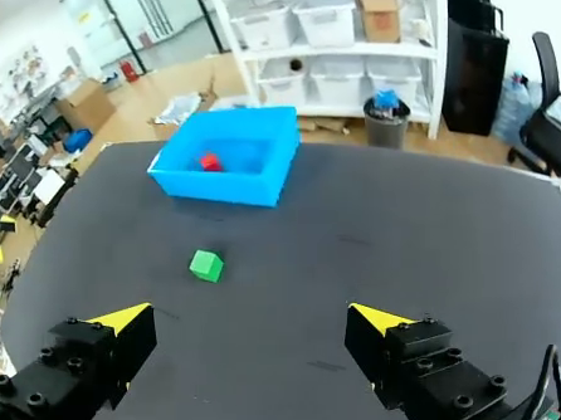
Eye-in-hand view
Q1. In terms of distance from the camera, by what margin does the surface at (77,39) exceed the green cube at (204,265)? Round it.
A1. 257 centimetres

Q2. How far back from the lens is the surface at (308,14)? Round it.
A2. 100 centimetres

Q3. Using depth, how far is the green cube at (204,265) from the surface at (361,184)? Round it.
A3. 25 centimetres

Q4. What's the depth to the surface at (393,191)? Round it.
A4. 36 centimetres

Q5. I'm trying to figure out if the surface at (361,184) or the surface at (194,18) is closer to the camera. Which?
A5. the surface at (361,184)

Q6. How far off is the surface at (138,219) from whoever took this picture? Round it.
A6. 45 centimetres

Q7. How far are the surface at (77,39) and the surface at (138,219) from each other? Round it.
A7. 509 centimetres

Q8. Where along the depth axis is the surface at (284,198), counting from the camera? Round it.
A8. 40 centimetres

